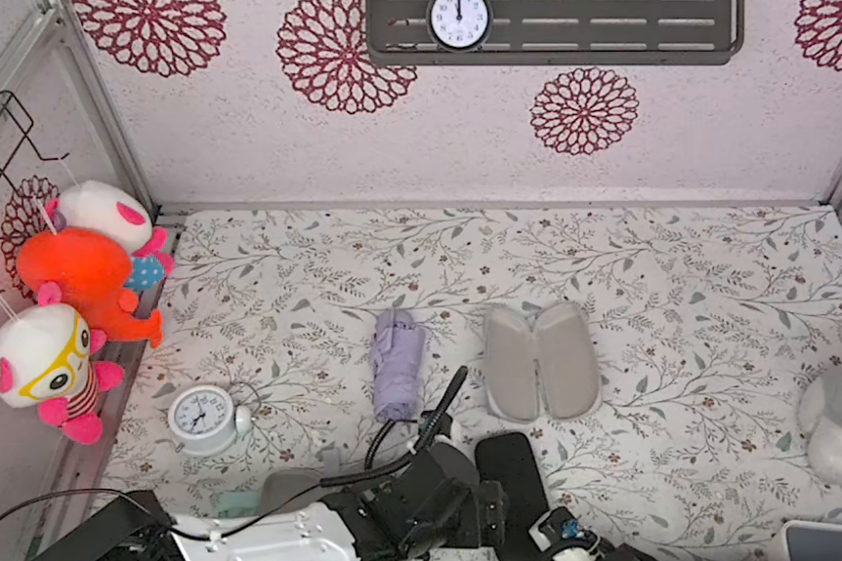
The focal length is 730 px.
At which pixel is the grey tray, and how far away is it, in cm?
(803, 546), 82.0 cm
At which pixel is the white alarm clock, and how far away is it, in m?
(204, 420), 0.947 m
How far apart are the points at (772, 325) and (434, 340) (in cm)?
50.7
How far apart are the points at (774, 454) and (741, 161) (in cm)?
51.5
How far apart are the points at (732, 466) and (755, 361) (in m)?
0.179
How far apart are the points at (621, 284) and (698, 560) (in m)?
0.429
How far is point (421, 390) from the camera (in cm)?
101.4
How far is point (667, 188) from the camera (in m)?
1.276
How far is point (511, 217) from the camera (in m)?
1.234
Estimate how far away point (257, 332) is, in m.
1.080
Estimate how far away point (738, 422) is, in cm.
98.4
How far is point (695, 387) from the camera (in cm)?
102.4
